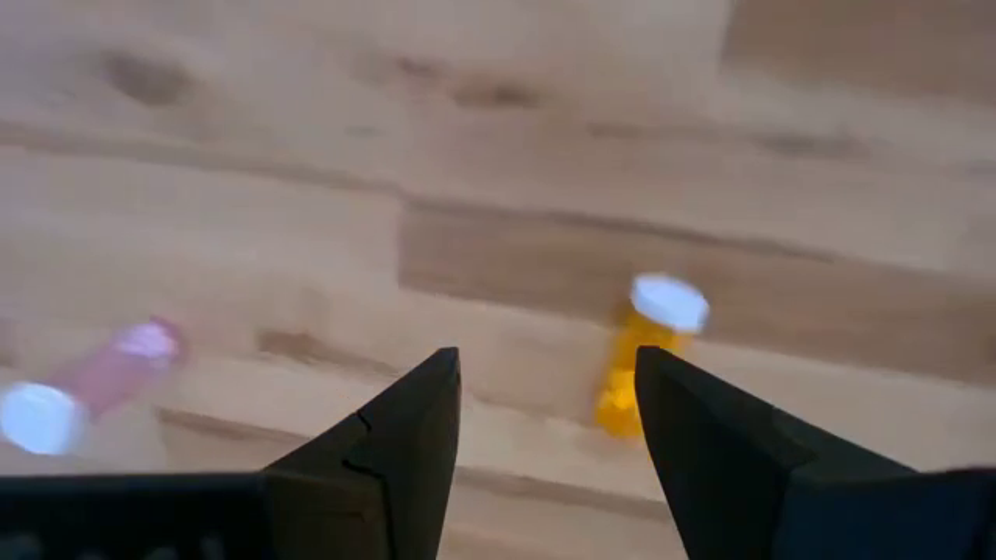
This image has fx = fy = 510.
**To set a sponge in the same half of the image as the white cap seen at <669, 302>, should the robot put it in the left or right half?**
right

**In Hebrew reading order, which of the white cap seen at <669, 302> or the white-capped pink bottle seen at <50, 409> would be read last?**
the white-capped pink bottle

